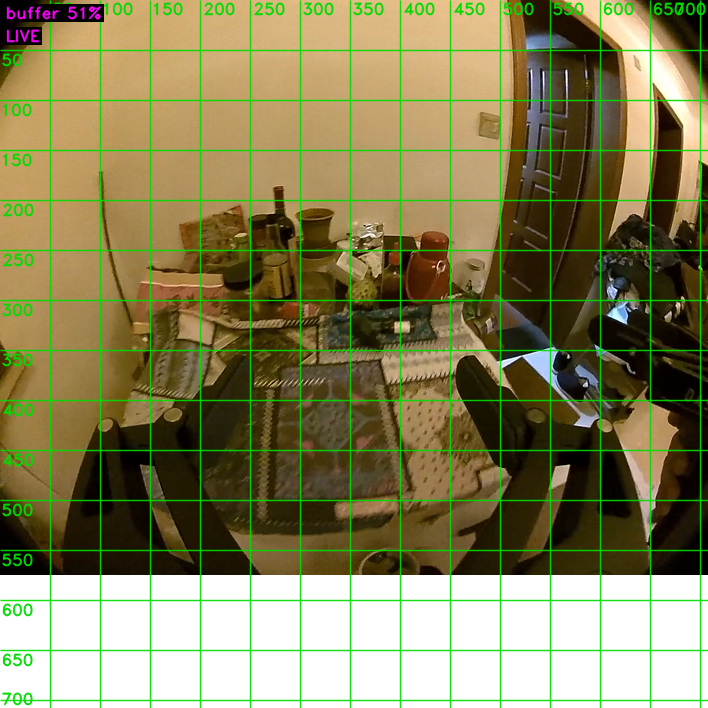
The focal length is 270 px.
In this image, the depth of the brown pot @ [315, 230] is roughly 560 millimetres.
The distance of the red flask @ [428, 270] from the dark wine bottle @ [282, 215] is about 379 millimetres.
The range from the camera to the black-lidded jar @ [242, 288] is 512 millimetres.
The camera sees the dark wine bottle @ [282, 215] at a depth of 654 millimetres.
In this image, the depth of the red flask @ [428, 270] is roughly 573 millimetres.
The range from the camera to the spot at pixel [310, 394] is 448 millimetres.
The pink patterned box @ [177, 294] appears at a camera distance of 575 millimetres.
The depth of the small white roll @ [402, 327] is 577 millimetres.
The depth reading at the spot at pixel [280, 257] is 639 millimetres.
